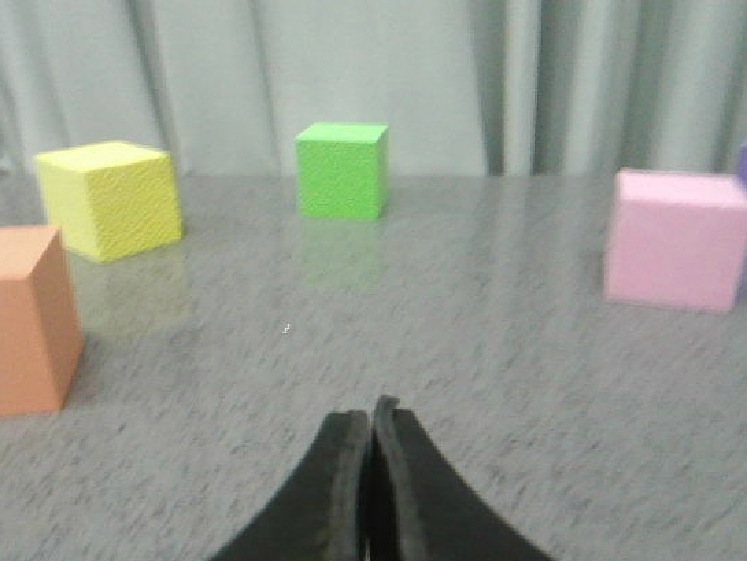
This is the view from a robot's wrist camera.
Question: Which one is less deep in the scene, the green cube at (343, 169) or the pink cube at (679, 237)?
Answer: The pink cube, it seems.

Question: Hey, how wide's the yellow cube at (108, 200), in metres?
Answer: The yellow cube at (108, 200): about 0.087 m.

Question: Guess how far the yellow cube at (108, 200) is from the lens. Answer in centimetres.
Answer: Looks like 42.0 cm.

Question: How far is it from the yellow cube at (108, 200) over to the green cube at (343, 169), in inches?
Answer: It comes to 6.5 in.

